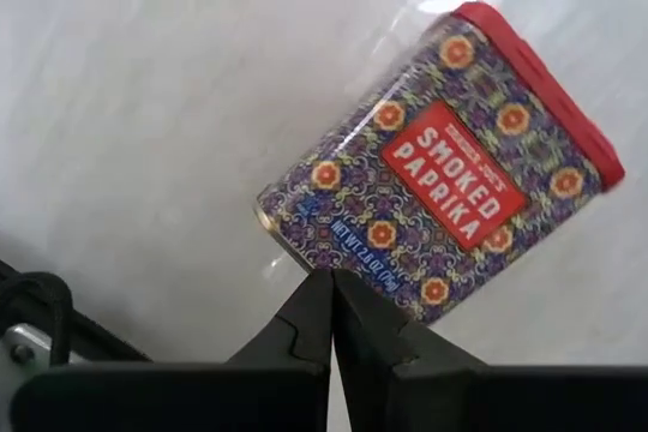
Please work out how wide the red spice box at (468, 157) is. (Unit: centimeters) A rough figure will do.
7 cm
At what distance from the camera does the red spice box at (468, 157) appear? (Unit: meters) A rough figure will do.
0.09 m
